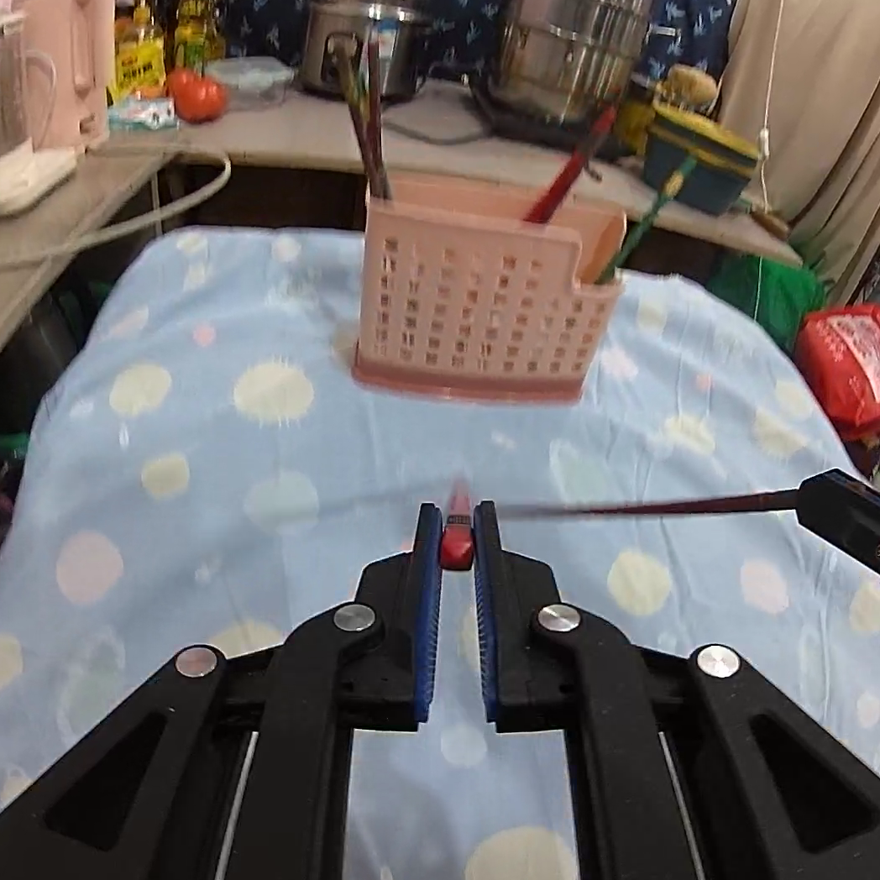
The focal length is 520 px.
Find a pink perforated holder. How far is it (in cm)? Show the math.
Location: (486, 306)
Edge pixels: (363, 280), (615, 302)
Apparent size = sqrt((615 - 363)**2 + (302 - 280)**2) = 253 px
True size ~ 17.7 cm
Depth = focal length * true size / apparent size = 520 * 17.7 / 253 = 36.4 cm
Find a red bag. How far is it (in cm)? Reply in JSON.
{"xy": [859, 358], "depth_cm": 87.3}
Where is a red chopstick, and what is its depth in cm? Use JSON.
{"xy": [551, 200], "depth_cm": 35.0}
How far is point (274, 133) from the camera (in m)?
0.69
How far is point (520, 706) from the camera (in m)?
0.06
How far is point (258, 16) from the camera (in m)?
0.94
